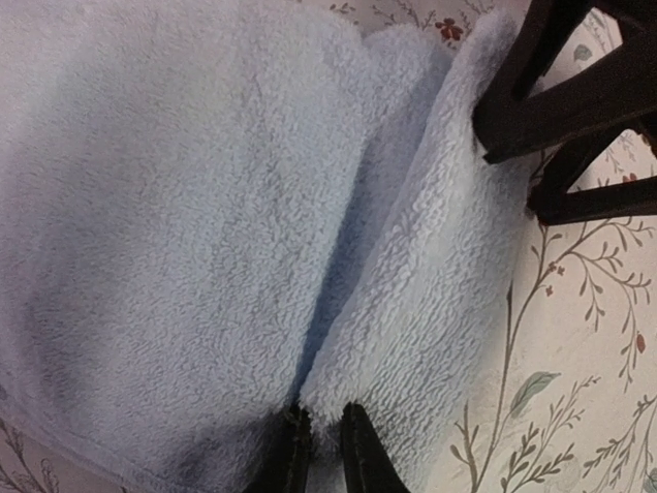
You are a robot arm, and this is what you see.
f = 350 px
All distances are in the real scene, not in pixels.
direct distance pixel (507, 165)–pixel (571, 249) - 5 cm.
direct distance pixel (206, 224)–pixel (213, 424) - 6 cm.
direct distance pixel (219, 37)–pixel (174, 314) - 10 cm.
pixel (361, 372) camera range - 9 cm.
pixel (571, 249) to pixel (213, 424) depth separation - 3 cm.
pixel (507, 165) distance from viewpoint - 11 cm.
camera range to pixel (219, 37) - 11 cm.
